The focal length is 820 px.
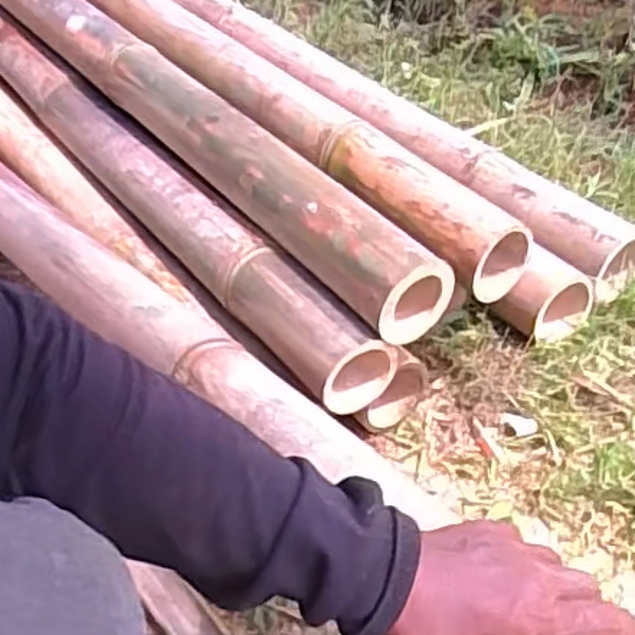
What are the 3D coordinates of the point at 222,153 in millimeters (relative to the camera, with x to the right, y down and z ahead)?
(-97, -171, 882)

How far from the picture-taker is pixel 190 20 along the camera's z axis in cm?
115.9

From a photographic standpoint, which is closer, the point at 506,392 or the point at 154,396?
the point at 154,396

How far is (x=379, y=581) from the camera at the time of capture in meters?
0.398

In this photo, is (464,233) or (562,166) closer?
(464,233)

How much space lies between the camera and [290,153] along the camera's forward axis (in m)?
0.873

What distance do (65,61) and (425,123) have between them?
1.691 feet

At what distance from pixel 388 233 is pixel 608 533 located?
33.4 centimetres

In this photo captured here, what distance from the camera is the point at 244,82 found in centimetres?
98.3

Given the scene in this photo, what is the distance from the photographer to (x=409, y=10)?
5.246 feet

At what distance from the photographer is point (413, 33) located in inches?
62.96

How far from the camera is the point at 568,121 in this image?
1.323 m

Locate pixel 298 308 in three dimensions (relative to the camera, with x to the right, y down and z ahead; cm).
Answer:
(-1.5, -0.7, 76.0)

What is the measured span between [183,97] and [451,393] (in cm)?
46.5

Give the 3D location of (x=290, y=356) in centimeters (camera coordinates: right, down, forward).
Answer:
(-2.3, 3.6, 75.3)

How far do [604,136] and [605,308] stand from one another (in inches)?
18.83

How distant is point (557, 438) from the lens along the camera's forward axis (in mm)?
812

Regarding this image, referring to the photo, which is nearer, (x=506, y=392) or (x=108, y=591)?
(x=108, y=591)

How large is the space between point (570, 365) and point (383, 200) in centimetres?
27.6

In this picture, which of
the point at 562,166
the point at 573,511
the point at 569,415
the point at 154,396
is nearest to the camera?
the point at 154,396

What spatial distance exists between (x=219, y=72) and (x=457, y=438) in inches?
20.93

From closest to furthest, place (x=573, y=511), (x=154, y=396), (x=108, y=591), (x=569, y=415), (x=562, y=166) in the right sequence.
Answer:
(x=108, y=591)
(x=154, y=396)
(x=573, y=511)
(x=569, y=415)
(x=562, y=166)

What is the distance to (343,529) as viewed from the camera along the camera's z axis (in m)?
0.399
